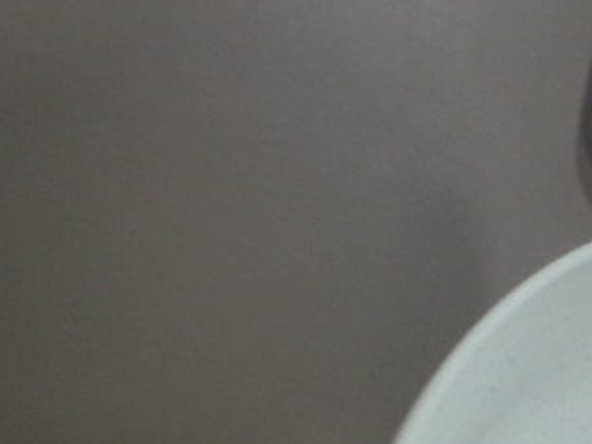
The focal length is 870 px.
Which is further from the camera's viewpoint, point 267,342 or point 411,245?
point 411,245

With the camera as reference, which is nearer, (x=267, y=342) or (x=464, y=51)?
(x=267, y=342)

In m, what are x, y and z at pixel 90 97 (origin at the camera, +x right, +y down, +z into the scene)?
(-0.067, -0.040, 0.283)

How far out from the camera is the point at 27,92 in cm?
27.5

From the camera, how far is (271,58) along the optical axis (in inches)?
12.29

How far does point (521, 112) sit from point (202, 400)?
0.568 feet

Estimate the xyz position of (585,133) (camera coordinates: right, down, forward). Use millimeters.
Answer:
(118, -36, 364)

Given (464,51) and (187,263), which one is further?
(464,51)

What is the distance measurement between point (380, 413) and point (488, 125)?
0.12 m

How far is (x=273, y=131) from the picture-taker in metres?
0.31

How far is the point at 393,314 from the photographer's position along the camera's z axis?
12.36 inches

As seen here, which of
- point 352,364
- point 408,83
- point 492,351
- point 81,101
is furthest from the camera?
point 408,83

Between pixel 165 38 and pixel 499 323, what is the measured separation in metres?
0.17

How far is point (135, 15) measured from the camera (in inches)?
11.58

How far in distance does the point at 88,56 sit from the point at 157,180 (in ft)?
0.15

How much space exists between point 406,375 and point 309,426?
0.138 feet

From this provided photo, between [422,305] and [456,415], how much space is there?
139 millimetres

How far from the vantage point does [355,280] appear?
1.018 ft

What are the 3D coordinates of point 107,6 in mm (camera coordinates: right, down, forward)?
(-62, -71, 291)

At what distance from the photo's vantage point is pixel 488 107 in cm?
34.7

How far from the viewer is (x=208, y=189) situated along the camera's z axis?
0.29 metres

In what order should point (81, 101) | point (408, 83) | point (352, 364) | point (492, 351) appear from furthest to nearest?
point (408, 83) > point (352, 364) > point (81, 101) > point (492, 351)

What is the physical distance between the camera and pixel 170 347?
27.9 cm
